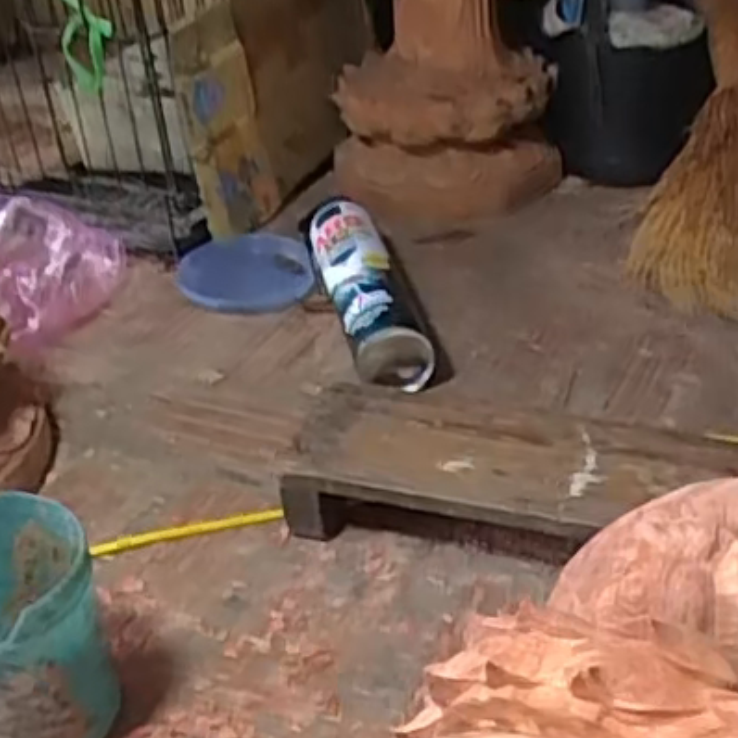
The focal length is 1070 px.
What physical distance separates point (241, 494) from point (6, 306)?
323 millimetres

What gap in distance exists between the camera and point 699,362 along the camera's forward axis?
859 millimetres

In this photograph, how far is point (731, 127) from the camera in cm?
99.1

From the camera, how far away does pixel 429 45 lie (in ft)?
3.38

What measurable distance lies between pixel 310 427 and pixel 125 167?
1.375 ft

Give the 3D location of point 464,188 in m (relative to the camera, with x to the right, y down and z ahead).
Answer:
(0.096, -0.181, 1.086)

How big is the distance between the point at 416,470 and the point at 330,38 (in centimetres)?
56.9

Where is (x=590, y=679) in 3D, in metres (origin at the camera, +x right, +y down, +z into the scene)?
(0.064, 0.089, 0.301)

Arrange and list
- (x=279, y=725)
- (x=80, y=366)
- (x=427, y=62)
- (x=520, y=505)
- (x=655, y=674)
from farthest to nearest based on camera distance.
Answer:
(x=427, y=62) > (x=80, y=366) > (x=520, y=505) > (x=279, y=725) > (x=655, y=674)

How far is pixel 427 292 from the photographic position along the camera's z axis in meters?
0.98

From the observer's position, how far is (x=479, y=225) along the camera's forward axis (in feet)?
3.57

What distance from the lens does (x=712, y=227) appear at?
0.95 m

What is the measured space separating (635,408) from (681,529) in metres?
0.47

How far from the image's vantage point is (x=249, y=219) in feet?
3.53

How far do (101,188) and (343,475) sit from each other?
489 mm

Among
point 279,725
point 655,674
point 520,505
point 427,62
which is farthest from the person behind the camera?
point 427,62

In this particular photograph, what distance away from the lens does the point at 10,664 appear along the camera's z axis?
52.3cm

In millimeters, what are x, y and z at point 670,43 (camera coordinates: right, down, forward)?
(291, -313, 1043)

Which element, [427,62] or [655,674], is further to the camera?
[427,62]

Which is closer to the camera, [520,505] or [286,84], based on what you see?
[520,505]

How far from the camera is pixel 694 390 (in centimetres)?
83.6

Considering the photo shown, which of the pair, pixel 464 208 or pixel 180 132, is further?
pixel 464 208
